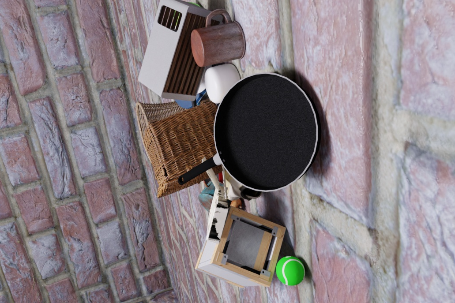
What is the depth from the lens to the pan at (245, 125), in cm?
81.9
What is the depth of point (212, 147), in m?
1.249
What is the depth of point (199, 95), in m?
1.225
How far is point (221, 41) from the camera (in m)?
0.897
